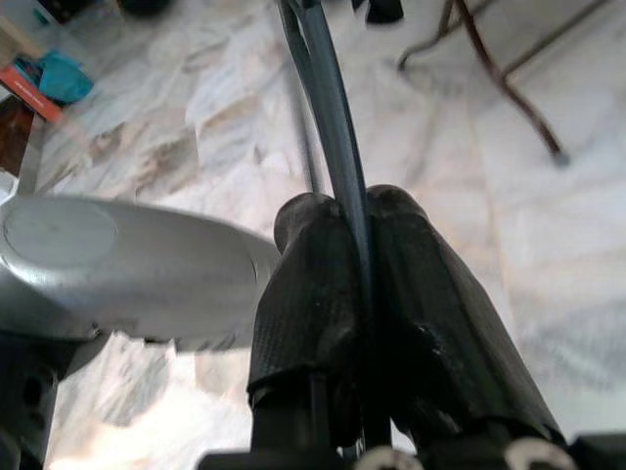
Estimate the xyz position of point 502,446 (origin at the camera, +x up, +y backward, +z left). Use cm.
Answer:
(-3.7, -6.5, -3.2)

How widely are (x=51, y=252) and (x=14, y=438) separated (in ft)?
0.27

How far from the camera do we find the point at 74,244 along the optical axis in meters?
0.20

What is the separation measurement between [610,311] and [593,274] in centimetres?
7.4

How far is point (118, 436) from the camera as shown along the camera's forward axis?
93.8 centimetres

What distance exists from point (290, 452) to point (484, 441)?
3.3 cm

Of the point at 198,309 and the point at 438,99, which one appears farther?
the point at 438,99

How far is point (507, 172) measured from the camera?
2.907ft

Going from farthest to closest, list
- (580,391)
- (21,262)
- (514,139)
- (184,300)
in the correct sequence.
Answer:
1. (514,139)
2. (580,391)
3. (184,300)
4. (21,262)

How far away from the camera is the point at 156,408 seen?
3.063 feet

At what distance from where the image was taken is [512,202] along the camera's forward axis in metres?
0.84

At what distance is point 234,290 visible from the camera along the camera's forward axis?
0.24m

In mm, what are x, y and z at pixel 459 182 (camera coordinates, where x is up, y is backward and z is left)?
(106, -925, -343)

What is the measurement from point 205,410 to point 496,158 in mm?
884

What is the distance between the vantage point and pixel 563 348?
646 millimetres

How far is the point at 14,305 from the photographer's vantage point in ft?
0.59

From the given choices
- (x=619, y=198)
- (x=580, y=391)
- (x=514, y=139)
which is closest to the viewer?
(x=580, y=391)

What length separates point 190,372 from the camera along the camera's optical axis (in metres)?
0.95

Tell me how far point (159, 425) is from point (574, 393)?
0.84 meters

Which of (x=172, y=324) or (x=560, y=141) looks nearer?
(x=172, y=324)

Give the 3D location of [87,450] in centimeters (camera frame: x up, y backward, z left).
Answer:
(-55.0, -95.5, 55.8)

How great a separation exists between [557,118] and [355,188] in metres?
1.03

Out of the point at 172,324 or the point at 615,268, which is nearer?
the point at 172,324
